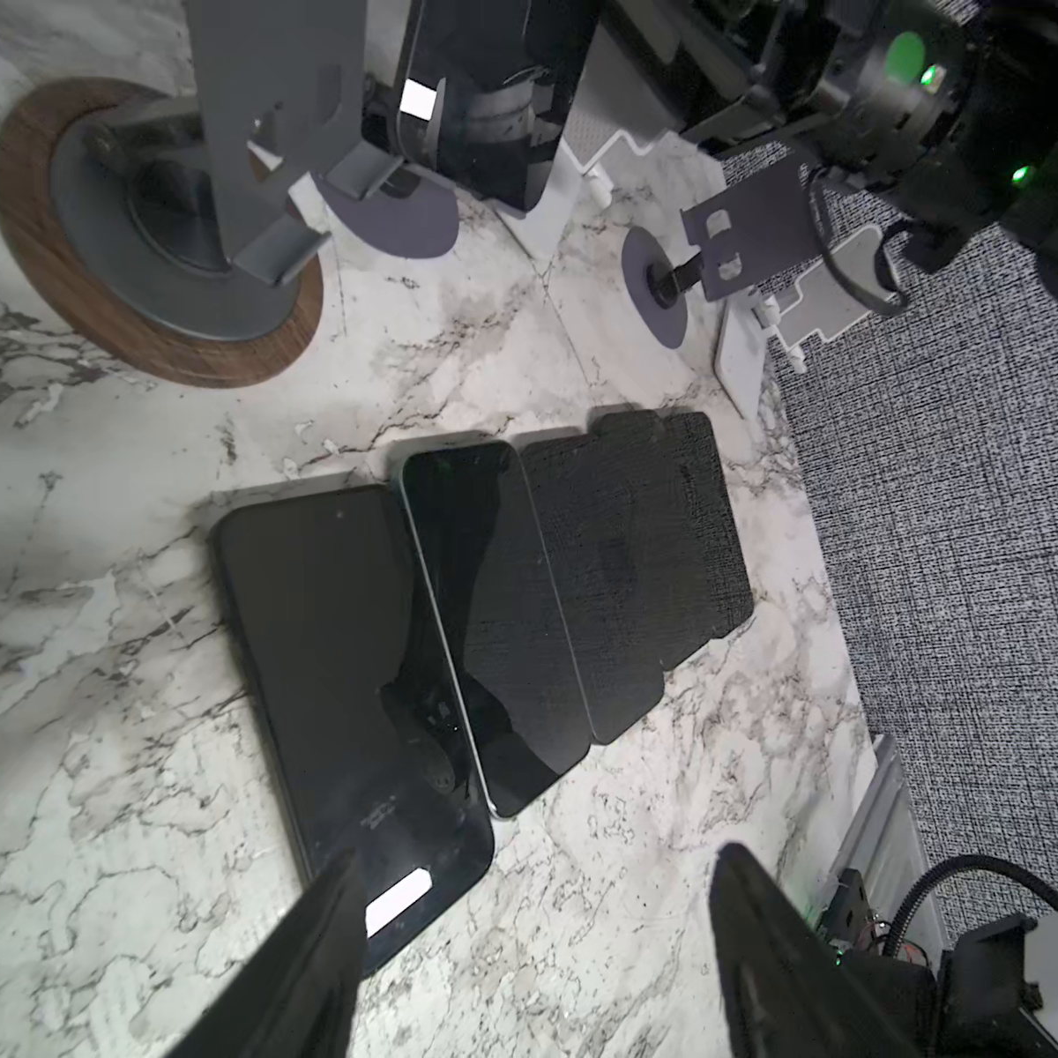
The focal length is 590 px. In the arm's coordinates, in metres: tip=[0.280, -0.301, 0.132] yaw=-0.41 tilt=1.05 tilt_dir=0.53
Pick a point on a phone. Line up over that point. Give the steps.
Phone: at (327, 597)
Where the gripper would land: (228, 823)
Offset right in the image ≈ 0.020 m
Offset up in the image ≈ 0.067 m
Image right, in the arm's axes = (cos(yaw), sin(yaw)) = (cos(-0.41), sin(-0.41)) = (0.917, -0.399)
Image up, in the arm's axes = (-sin(yaw), cos(yaw)) = (0.399, 0.917)
Move = offset right × image right + offset up × image up = 0.020 × (0.917, -0.399) + 0.067 × (0.399, 0.917) = (0.045, 0.053) m
New position = tip + move = (0.280, -0.301) + (0.045, 0.053) = (0.325, -0.248) m
Length of the move = √(0.045² + 0.053²) = 0.070 m
Lined up already (within 0.02 m)? 0.070 ≥ 0.02, so no
